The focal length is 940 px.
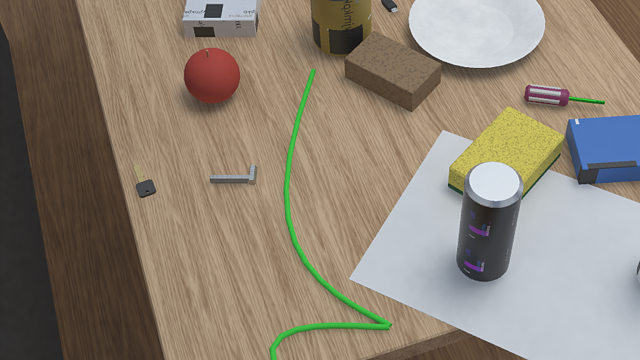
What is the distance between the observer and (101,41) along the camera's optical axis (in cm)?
118.8

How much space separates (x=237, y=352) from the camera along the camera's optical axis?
2.972 ft

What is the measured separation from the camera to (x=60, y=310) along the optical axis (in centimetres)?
166.7

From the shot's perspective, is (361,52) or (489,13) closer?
(361,52)

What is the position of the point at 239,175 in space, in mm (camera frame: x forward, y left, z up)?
(1030, 88, 5)

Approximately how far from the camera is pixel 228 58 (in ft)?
3.542

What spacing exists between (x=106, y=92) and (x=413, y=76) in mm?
370

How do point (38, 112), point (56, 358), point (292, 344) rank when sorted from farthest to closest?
point (38, 112) > point (56, 358) > point (292, 344)

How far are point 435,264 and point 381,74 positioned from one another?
0.810 ft

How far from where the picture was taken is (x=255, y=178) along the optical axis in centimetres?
103.0

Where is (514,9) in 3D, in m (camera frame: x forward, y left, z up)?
(1.169, -0.243, 0.213)

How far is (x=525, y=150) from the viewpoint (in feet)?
3.268

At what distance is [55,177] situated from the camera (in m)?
1.857

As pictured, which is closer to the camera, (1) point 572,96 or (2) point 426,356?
(1) point 572,96

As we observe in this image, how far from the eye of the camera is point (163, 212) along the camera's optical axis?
101.5 cm

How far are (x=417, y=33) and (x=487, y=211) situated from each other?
1.197 ft

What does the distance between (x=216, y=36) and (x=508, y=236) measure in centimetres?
48.9
